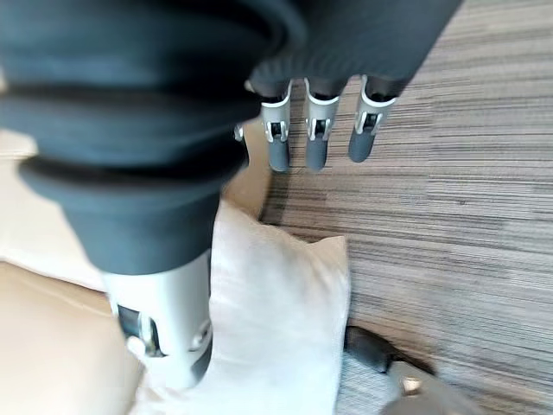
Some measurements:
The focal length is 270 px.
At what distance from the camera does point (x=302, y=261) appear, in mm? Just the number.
513
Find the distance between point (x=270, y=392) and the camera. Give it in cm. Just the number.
42.1
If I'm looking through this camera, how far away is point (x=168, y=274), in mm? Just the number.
64
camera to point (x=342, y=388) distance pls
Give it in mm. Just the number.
575
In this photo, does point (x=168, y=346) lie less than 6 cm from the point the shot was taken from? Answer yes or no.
No
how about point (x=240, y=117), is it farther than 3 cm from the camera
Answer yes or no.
Yes
